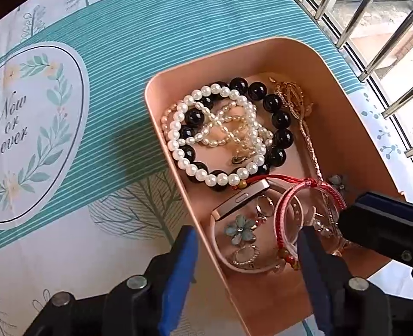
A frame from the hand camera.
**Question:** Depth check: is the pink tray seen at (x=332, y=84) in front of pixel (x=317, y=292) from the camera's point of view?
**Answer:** no

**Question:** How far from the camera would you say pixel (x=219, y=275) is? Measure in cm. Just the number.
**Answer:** 13.5

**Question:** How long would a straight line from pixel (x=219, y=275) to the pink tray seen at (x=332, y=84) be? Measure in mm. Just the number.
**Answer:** 150

